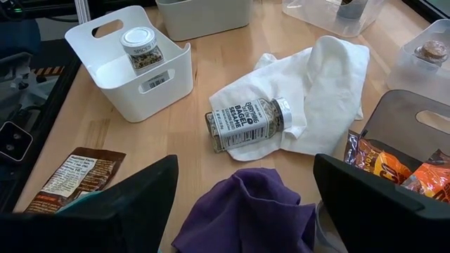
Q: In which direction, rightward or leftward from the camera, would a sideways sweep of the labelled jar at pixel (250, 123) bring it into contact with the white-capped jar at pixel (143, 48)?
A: Leftward.
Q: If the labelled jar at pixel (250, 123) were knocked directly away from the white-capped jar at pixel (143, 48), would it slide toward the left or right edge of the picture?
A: Right.
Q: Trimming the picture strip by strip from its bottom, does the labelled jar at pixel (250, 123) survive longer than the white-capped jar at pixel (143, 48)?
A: No.
